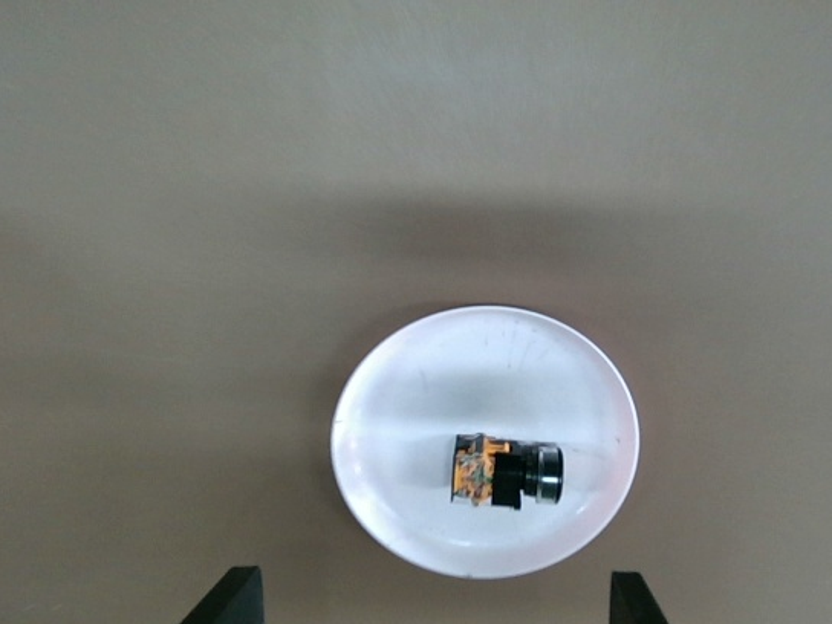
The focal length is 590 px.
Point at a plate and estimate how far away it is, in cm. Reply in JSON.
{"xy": [496, 370], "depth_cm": 36.0}
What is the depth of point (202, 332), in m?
0.348
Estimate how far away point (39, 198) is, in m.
0.320
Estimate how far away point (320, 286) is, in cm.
34.1
